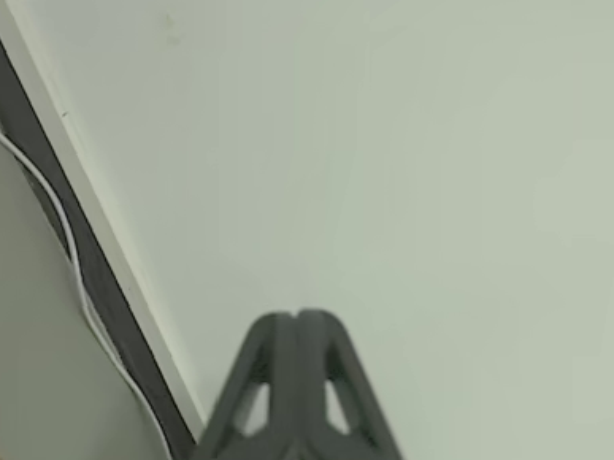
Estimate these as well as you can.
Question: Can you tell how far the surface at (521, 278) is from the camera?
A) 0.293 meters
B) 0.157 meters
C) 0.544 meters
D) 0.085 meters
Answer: C

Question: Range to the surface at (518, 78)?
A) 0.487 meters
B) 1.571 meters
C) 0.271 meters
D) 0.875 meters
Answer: A

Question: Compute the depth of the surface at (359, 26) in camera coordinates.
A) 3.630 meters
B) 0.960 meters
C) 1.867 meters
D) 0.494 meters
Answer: D

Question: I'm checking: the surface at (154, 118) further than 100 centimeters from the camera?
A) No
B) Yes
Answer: A

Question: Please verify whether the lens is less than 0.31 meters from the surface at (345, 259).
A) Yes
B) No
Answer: B

